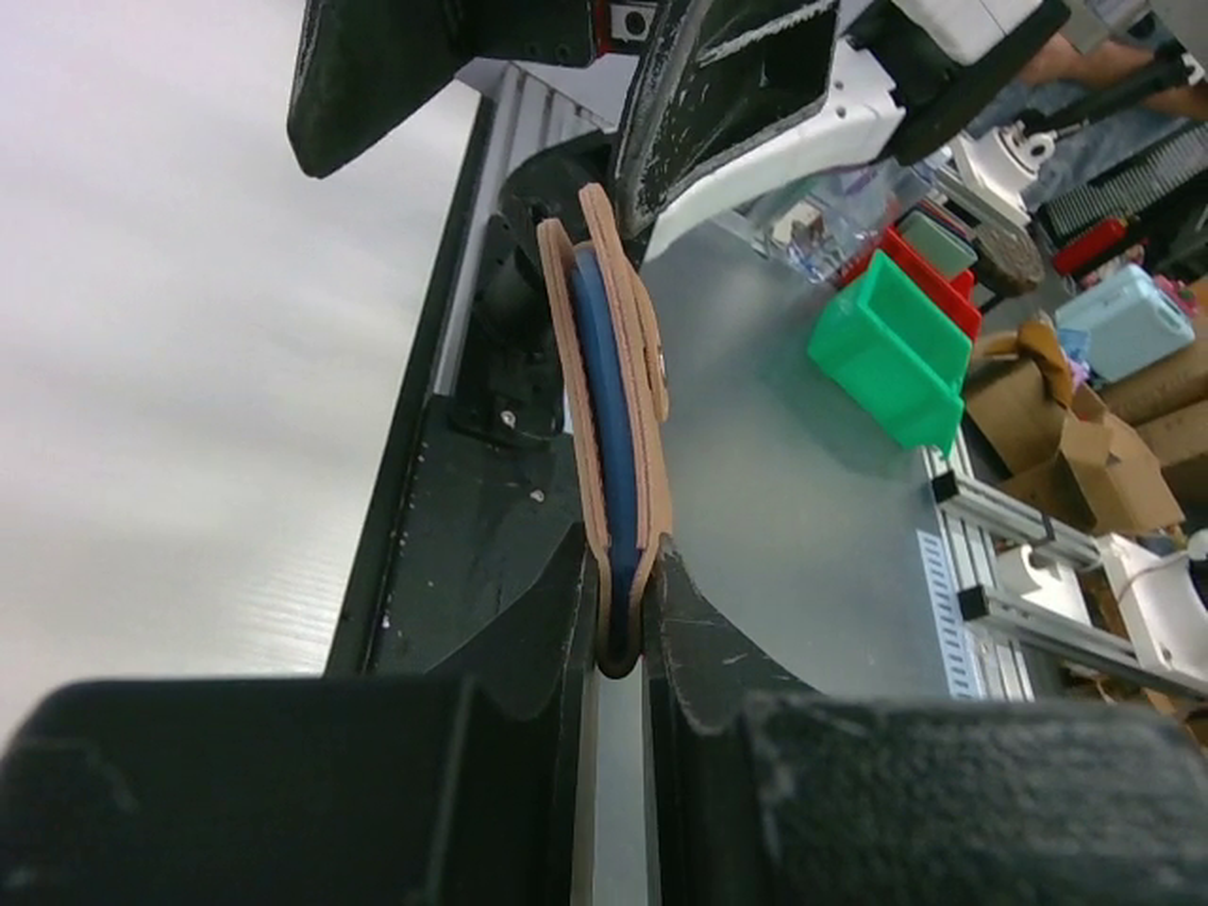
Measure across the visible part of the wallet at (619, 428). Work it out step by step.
Physical size ≈ 1.4 cm
Edge pixels: (575, 435), (659, 423)
Size in pixels = √((659 - 575)² + (435 - 423)²) = 85 px
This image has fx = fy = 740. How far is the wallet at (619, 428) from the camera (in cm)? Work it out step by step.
Depth = focal length · physical size / size in pixels = 740 · 1.4 / 85 = 12.2 cm
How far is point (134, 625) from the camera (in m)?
0.317
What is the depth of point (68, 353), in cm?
35.3
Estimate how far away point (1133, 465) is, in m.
2.917
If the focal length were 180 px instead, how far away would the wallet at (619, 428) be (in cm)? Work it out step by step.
Depth = focal length · physical size / size in pixels = 180 · 1.4 / 85 = 3.0 cm
